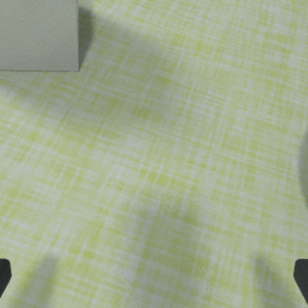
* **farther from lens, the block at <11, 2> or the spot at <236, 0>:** the spot at <236, 0>
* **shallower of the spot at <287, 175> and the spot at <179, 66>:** the spot at <287, 175>
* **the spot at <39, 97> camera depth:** 0.229 meters
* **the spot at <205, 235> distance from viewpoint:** 0.197 meters
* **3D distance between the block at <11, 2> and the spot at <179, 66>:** 0.105 meters
